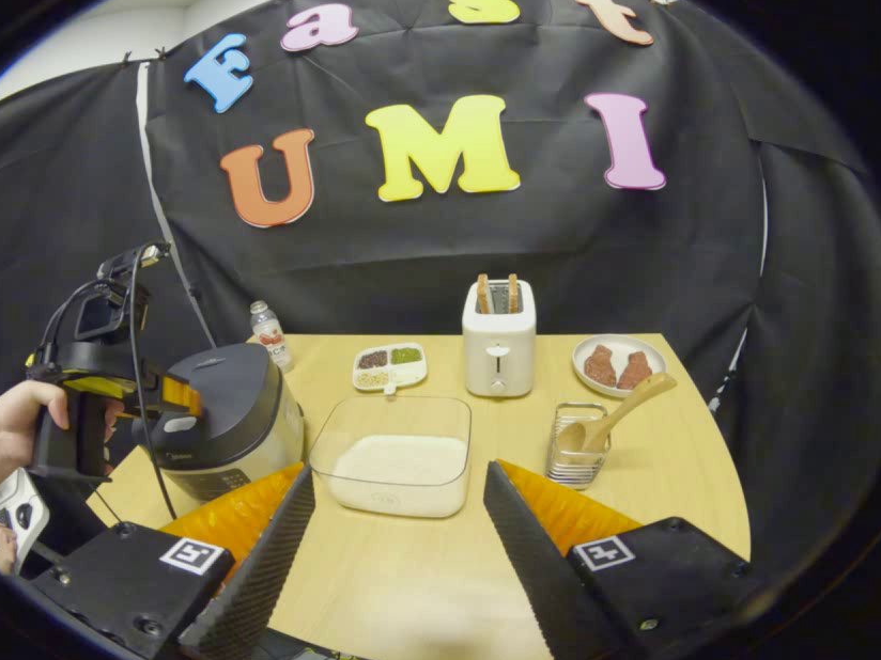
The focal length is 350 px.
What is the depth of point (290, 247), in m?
0.952
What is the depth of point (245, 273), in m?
1.003
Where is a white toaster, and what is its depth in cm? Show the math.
Location: (499, 333)
Opposite edges: (463, 338), (535, 338)
Apparent size = 535 - 463 = 72 px
Actual size ≈ 12.3 cm
Distance = focal length × actual size / apparent size = 350 × 12.3 / 72 = 59.8 cm
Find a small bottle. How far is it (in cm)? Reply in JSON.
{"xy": [266, 328], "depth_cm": 76.9}
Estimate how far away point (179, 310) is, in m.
1.007
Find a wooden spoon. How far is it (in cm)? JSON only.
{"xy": [585, 433], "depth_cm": 38.0}
